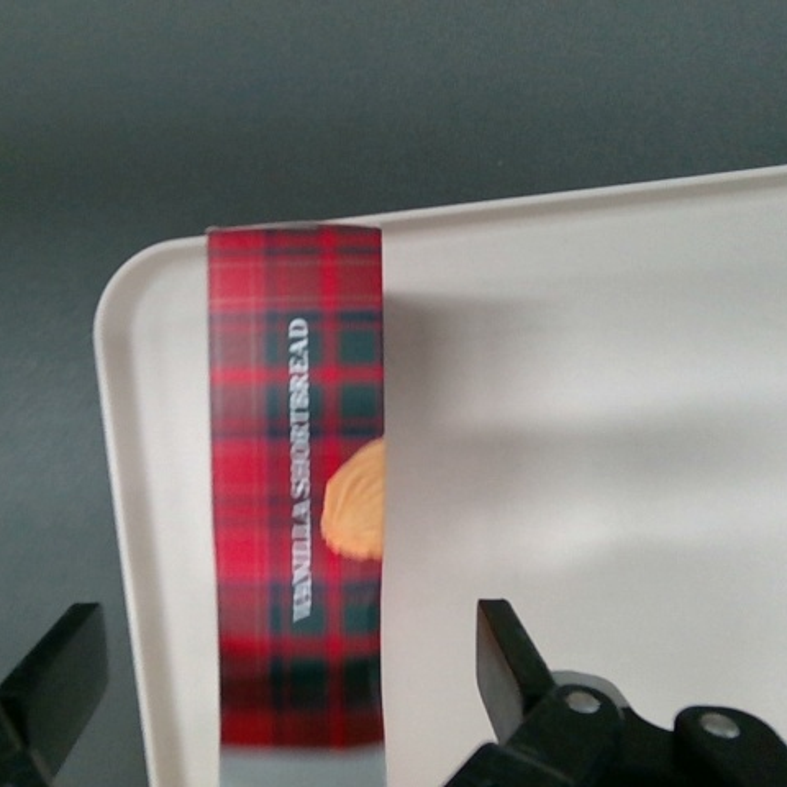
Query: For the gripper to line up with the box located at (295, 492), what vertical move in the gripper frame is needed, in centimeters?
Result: up: 3.4 centimetres
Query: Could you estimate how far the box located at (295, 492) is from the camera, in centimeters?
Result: 14.6 centimetres
